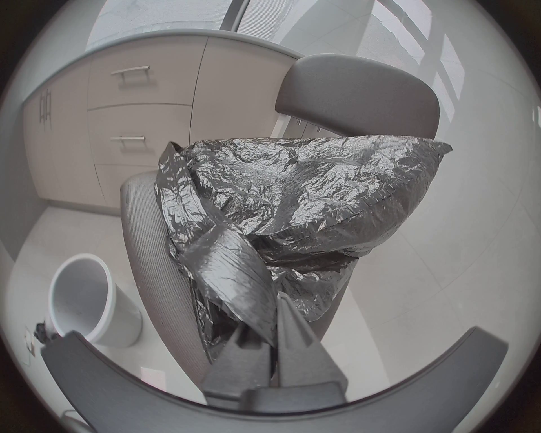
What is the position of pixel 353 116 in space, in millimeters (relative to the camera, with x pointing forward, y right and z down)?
(245, 174, -210)

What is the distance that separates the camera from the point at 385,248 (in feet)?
1.88

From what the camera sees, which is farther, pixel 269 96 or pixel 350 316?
pixel 350 316

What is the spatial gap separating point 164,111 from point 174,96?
5.6 cm

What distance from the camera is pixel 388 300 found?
1.611 ft

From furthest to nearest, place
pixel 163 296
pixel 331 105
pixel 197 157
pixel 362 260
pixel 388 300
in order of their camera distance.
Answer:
pixel 362 260 > pixel 388 300 > pixel 331 105 > pixel 197 157 > pixel 163 296

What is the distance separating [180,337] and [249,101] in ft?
1.75

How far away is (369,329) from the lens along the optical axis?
52.8 centimetres

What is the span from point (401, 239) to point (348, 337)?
511 mm

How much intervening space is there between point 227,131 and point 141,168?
362 mm

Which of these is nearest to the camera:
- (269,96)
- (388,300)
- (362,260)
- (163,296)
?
(163,296)

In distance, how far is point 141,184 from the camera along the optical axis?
0.18 meters

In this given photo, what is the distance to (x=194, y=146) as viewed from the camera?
0.23m

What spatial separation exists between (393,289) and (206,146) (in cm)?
83.6

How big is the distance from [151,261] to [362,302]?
2.819 feet

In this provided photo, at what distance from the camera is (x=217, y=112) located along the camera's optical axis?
37.6cm

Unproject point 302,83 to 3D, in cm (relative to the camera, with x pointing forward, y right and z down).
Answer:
(28.5, 8.0, -33.5)

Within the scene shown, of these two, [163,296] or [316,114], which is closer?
[163,296]

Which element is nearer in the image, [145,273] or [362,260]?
[145,273]

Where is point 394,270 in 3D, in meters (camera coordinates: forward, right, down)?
(0.512, 0.555, 0.243)

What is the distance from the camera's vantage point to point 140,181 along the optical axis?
19.0cm

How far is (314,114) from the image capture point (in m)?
0.30

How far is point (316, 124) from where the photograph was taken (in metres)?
0.32
